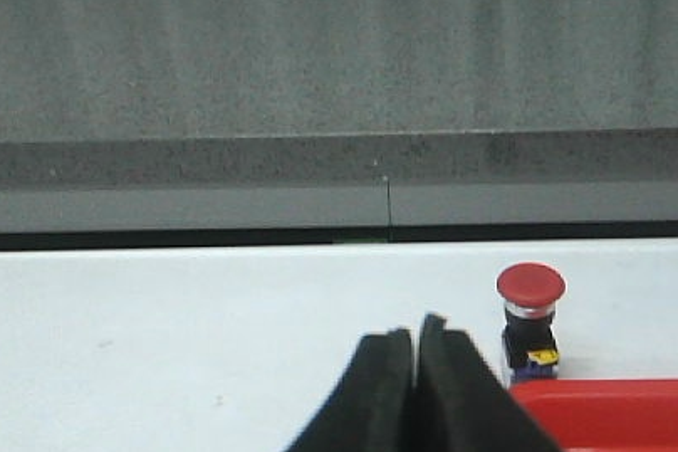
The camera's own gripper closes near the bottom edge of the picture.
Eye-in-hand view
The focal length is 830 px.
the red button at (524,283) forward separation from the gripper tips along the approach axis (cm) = 32.2
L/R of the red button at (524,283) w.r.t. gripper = right
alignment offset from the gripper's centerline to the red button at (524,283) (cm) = right by 6.8; down by 13.7
